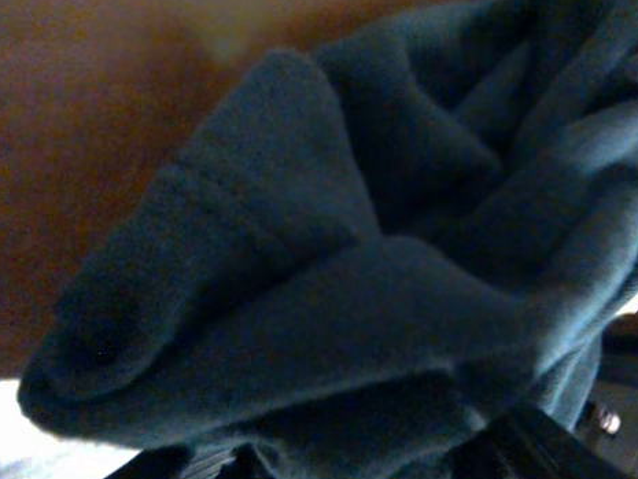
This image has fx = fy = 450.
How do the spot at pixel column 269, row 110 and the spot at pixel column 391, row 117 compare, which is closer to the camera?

It's the spot at pixel column 269, row 110.

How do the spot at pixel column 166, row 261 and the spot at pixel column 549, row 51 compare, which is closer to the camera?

It's the spot at pixel column 166, row 261.

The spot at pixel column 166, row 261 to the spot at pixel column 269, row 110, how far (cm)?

~2.9 cm

